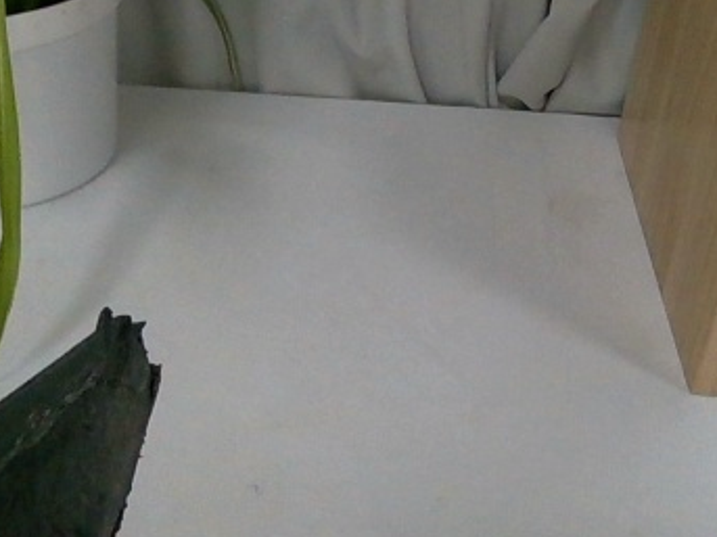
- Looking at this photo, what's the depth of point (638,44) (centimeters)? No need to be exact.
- Close to 56 centimeters.
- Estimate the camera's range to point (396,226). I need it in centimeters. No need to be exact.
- Point (396,226) sits about 52 centimeters away.
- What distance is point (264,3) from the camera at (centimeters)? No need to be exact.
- 60 centimeters.
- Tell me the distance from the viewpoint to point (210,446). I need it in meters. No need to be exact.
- It's about 0.39 meters away.
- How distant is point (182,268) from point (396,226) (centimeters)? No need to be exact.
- It comes to 13 centimeters.
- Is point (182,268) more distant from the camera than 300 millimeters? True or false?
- True.
